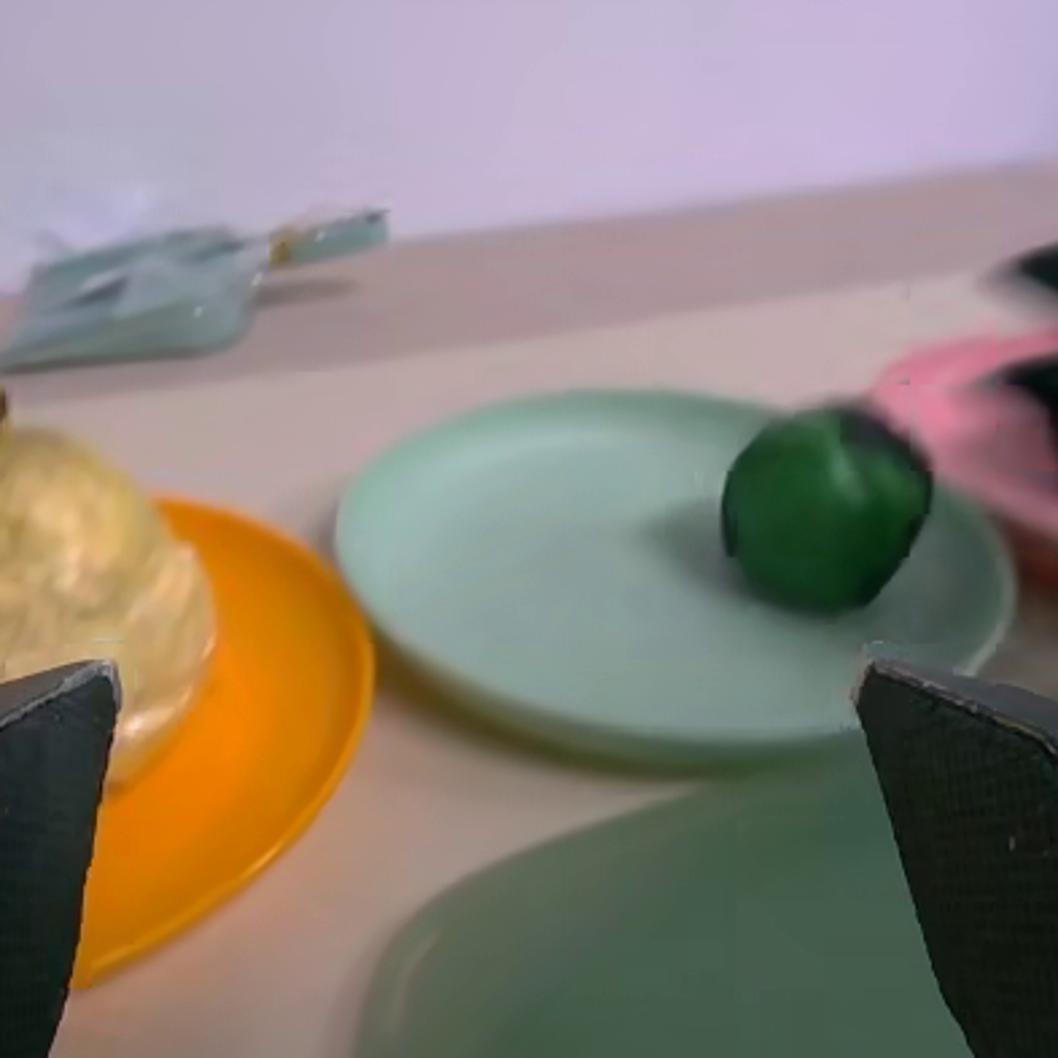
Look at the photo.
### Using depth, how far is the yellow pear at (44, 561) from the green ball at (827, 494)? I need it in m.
0.203 m.

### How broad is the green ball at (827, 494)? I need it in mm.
54 mm.

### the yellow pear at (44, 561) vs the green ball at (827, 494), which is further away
The green ball.

